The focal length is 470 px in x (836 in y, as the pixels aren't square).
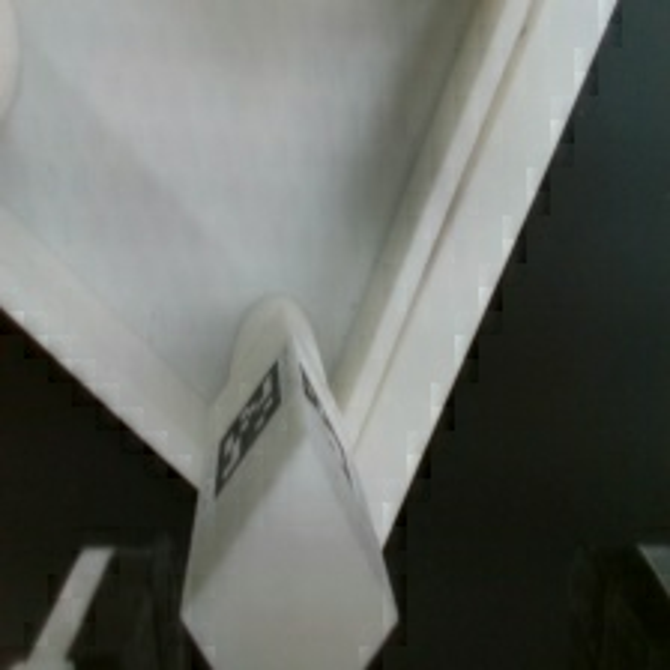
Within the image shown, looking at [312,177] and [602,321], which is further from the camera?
[602,321]

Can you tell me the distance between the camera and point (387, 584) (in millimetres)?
104

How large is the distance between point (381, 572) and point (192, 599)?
0.039 meters

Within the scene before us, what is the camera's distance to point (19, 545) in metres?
0.171

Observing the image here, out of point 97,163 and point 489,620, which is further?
point 489,620

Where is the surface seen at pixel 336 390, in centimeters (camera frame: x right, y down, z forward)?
(-0.1, 1.2, 17.0)

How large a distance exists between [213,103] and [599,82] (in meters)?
0.145

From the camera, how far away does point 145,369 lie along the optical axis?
0.158 metres

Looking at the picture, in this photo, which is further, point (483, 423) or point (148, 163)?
point (483, 423)

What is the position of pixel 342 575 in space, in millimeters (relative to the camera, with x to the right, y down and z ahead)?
(1, 28, 95)

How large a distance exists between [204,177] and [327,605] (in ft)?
0.333

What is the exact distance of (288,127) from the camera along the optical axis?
166mm

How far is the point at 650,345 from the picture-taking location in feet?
0.671

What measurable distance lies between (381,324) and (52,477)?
121 millimetres

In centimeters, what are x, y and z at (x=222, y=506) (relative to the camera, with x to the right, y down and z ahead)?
(-2.6, 2.2, 10.3)

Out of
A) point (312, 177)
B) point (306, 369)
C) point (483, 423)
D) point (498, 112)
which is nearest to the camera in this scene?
point (306, 369)

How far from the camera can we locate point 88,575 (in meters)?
0.075

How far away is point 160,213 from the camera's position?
0.534 ft

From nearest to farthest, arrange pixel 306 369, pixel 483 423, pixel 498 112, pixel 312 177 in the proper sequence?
1. pixel 306 369
2. pixel 498 112
3. pixel 312 177
4. pixel 483 423

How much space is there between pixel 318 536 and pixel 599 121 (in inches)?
6.15

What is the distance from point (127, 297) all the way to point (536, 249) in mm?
155

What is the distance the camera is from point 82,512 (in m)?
0.173

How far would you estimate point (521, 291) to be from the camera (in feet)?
0.624
